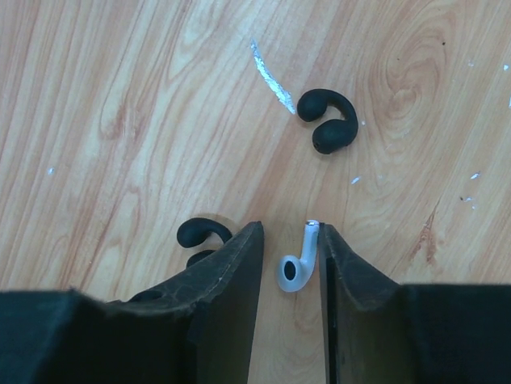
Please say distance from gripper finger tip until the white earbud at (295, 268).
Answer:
16 mm
